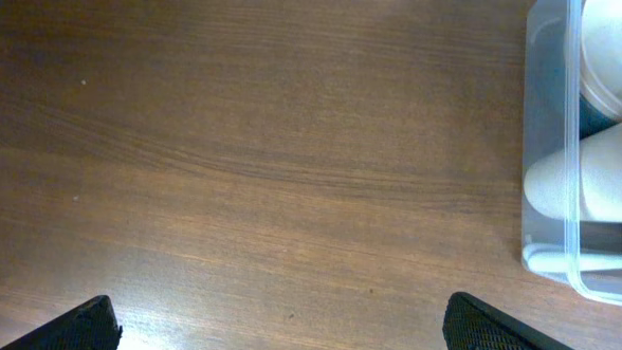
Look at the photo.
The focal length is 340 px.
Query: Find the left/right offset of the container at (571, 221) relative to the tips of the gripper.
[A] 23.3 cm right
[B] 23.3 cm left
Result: A
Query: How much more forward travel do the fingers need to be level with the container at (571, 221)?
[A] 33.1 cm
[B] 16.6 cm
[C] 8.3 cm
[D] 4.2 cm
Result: B
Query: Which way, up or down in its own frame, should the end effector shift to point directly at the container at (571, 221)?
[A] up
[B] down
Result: B
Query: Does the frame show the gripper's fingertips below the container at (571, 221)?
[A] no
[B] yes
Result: B
